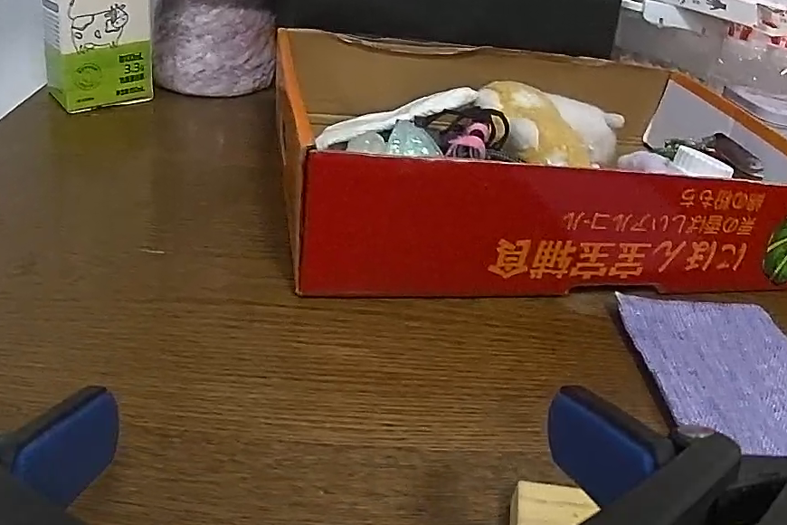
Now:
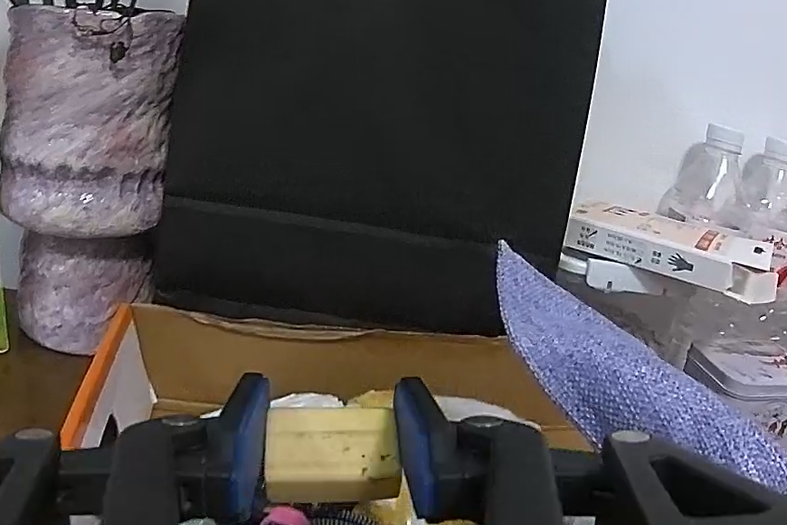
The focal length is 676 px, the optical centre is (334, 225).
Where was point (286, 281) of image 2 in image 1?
[406, 13]
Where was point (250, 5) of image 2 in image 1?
out of view
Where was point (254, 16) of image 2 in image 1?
out of view
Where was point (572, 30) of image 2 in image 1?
out of view
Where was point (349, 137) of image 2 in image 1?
out of view
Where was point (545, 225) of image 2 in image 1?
out of view
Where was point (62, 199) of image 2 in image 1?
out of view
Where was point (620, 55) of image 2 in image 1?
out of view
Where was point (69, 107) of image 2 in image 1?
out of view
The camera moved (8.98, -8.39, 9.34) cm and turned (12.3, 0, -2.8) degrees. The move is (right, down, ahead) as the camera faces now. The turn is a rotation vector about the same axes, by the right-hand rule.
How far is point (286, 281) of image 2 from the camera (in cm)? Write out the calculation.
In image 1: (406, 13)
Lens distortion: too large to triangulate
Depth by eye ≈ 42.5 cm
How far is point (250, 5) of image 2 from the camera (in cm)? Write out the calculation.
In image 1: out of view, so can't triangulate
Depth by eye ≈ 38.9 cm
